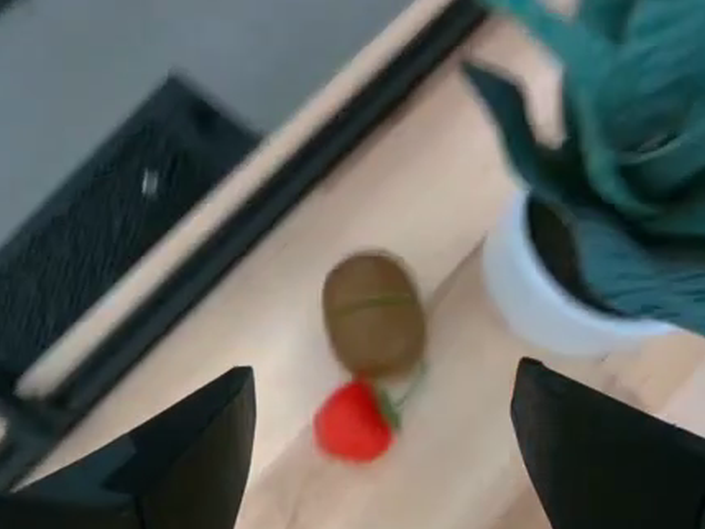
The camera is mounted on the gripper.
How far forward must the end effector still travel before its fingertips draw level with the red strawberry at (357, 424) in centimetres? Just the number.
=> 12.3
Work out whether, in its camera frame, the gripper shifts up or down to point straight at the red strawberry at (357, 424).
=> down
